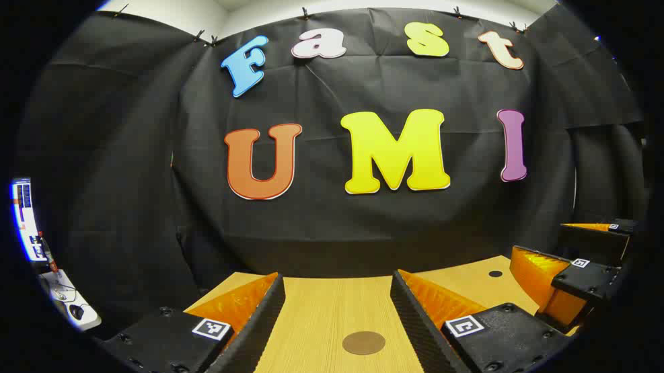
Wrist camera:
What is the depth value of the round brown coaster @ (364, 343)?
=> about 32.7 centimetres
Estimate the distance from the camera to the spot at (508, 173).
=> about 57.7 centimetres
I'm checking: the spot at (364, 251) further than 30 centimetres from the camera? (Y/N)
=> Y
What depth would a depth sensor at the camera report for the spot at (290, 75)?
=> about 70.8 centimetres
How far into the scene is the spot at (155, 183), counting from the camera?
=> about 60.4 centimetres
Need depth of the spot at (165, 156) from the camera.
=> about 64.8 centimetres
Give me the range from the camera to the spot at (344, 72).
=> about 68.9 centimetres
